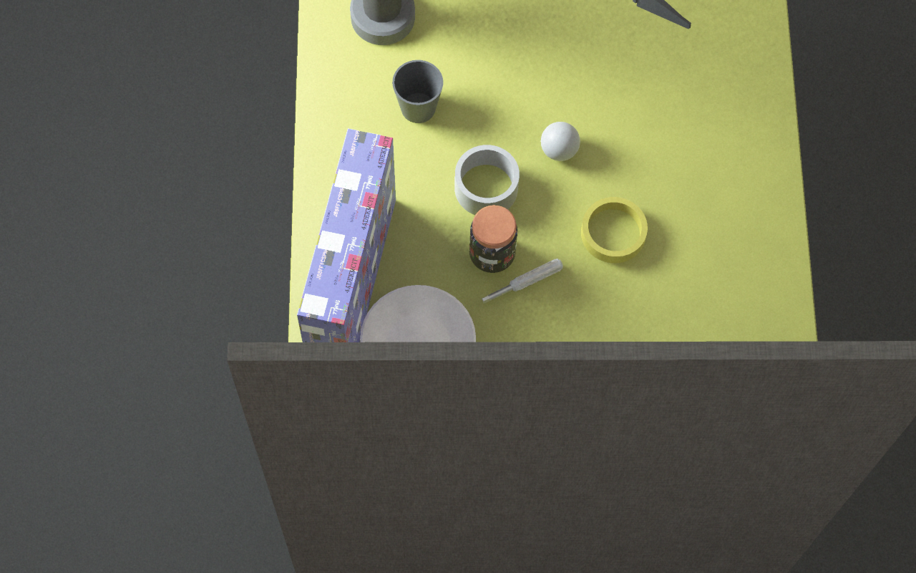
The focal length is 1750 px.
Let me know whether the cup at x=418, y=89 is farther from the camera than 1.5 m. Yes
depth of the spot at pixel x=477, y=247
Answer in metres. 2.41 m
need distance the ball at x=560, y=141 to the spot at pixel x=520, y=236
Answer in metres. 0.15 m
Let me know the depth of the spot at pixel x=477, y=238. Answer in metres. 2.40 m
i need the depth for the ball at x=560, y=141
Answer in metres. 2.50 m
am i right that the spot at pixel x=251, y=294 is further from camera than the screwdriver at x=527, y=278 Yes
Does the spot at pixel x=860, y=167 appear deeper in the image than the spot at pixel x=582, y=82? Yes
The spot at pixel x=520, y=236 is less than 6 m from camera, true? Yes
